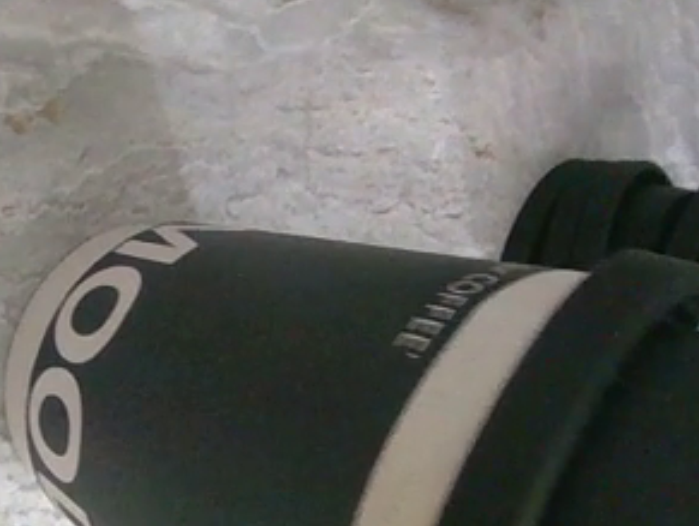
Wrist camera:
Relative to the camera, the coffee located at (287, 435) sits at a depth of 12.4 cm.
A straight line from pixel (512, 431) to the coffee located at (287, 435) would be 3.1 cm long.
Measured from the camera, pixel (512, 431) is 10.9 cm away.
